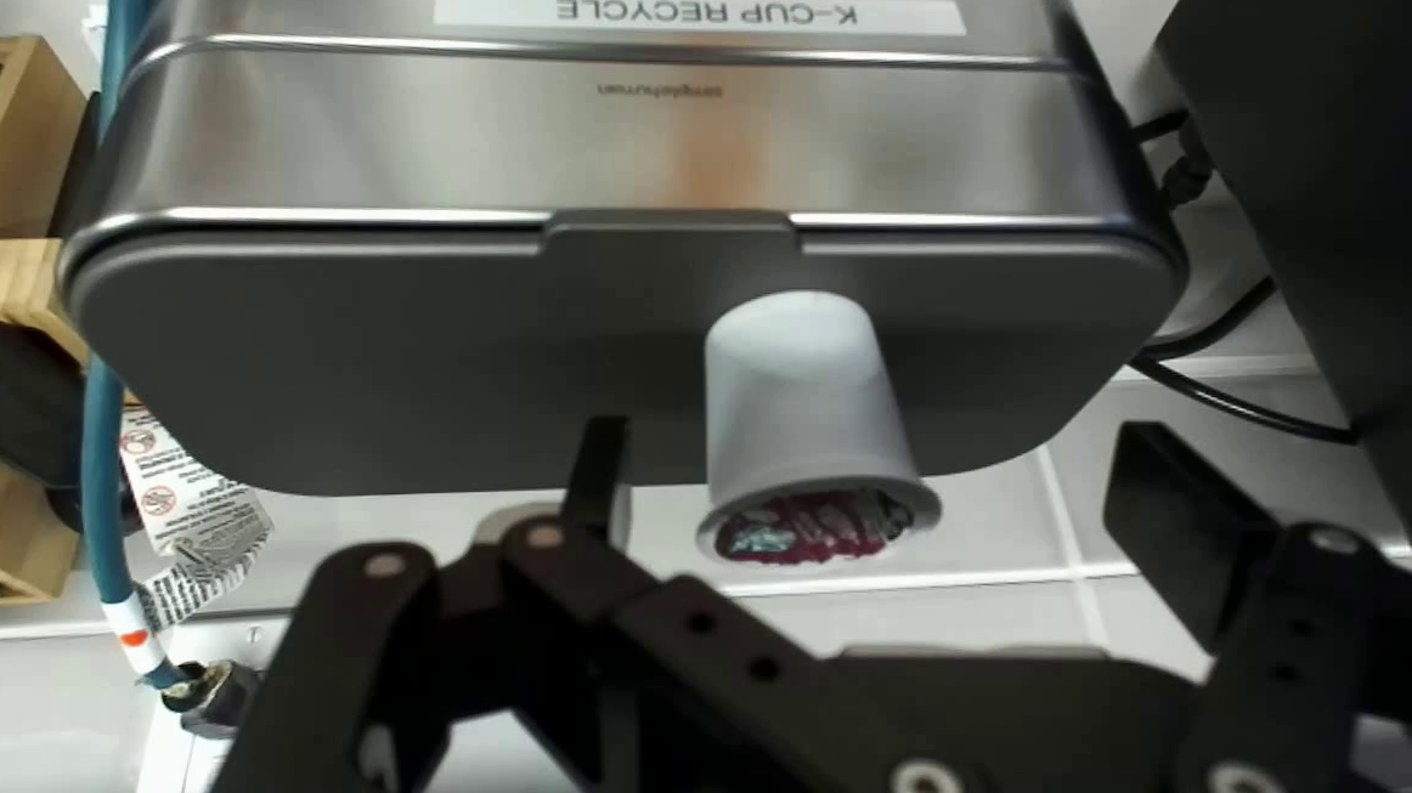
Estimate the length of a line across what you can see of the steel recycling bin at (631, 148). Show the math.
Actual size ≈ 21.2 cm
Endpoints: (90, 207), (1163, 207)
Apparent size = 1163 - 90 = 1073 px
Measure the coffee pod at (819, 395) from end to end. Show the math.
Actual size ≈ 5.7 cm
Endpoints: (819, 293), (819, 564)
Apparent size = 564 - 293 = 271 px
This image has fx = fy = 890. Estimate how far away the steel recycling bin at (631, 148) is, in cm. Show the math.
Depth = focal length × actual size / apparent size = 890 × 21.2 / 1073 = 17.6 cm
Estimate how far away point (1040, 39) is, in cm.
20.9
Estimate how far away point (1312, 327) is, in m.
0.328
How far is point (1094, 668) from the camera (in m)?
0.095
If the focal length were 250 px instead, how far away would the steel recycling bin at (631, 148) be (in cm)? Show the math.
Depth = focal length × actual size / apparent size = 250 × 21.2 / 1073 = 4.9 cm
